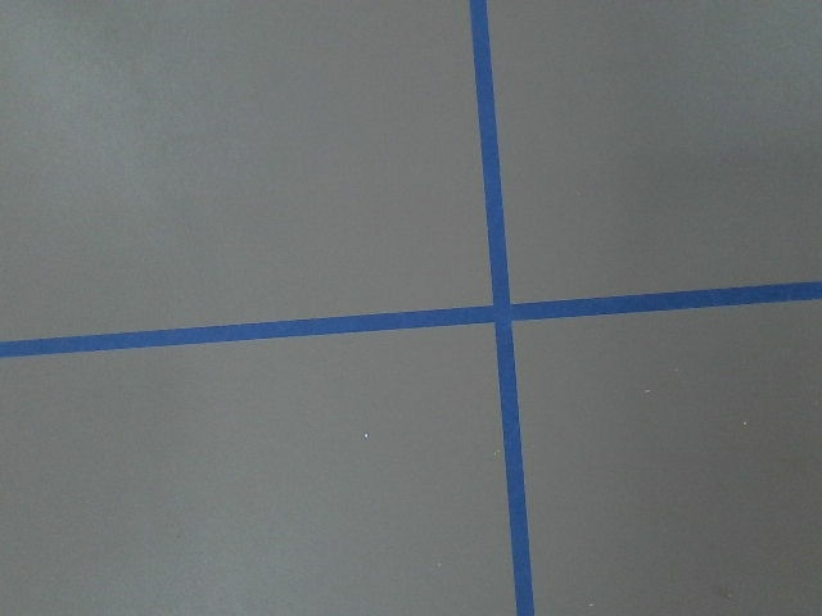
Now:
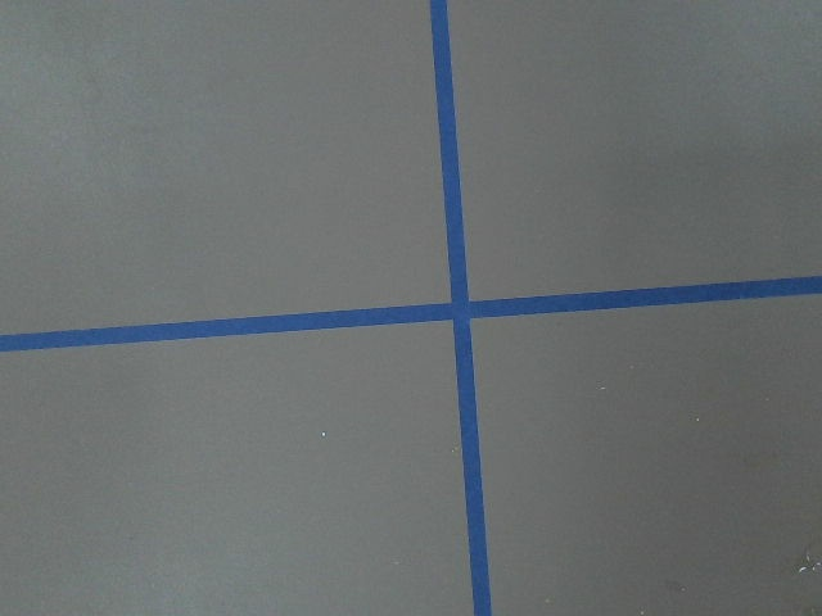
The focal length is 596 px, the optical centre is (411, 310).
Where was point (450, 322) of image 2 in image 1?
[492, 325]
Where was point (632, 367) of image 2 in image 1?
[676, 370]
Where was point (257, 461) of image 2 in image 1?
[301, 462]
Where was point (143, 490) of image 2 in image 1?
[189, 490]
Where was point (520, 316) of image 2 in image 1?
[562, 318]
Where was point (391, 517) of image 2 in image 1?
[433, 519]
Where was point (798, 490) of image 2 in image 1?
out of view
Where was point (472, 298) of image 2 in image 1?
[513, 300]
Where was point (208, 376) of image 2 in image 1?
[253, 378]
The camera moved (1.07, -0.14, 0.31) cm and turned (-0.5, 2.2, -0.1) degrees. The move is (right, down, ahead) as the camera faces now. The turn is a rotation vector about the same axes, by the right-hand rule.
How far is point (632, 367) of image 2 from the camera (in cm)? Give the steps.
Same point in image 1: (676, 370)
Lens distortion: small
With the camera's turn undone = (676, 370) rotated by (0.5, -2.2, 0.1) degrees = (649, 364)
Parallax in x = 649 - 632 = 17 px
Pixels from centre = 649 - 411 = 238 px
Depth = (focal length * move right - pixels from centre * move ahead) / parallax = (596 * 1.07 - 238 * 0.31) / 17 = (637.72 - 73.78) / 17 = 563.94 / 17 = 33.2 cm
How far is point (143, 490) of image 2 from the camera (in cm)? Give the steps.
Same point in image 1: (189, 490)
Lens distortion: small
With the camera's turn undone = (189, 490) rotated by (0.5, -2.2, 0.1) degrees = (163, 487)
Parallax in x = 163 - 143 = 20 px
Pixels from centre = 163 - 411 = -248 px
Depth = (focal length * move right - pixels from centre * move ahead) / parallax = (596 * 1.07 - (-248) * 0.31) / 20 = (637.72 - (-76.88)) / 20 = 714.6 / 20 = 35.7 cm
